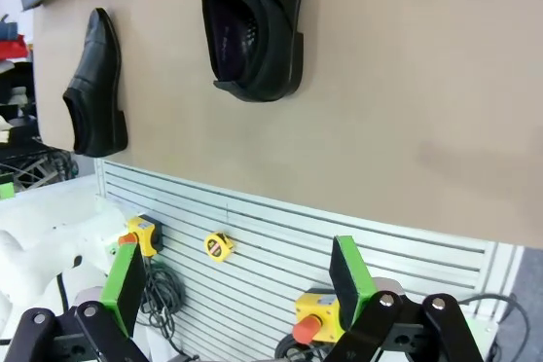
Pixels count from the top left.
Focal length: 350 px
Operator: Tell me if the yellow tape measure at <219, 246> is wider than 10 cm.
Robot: no
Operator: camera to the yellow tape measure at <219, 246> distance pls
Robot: 69.8 cm
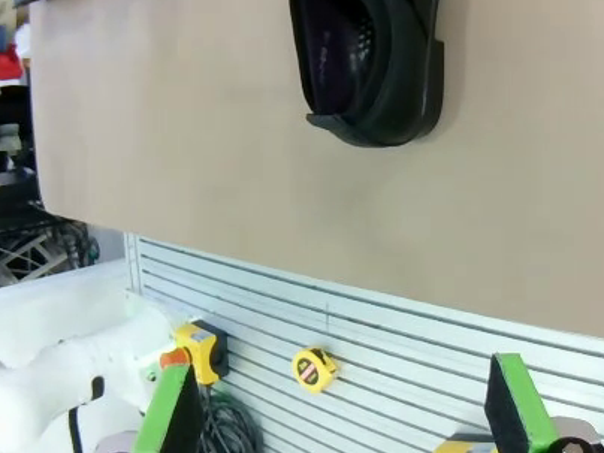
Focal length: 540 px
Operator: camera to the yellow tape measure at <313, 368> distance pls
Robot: 70.1 cm
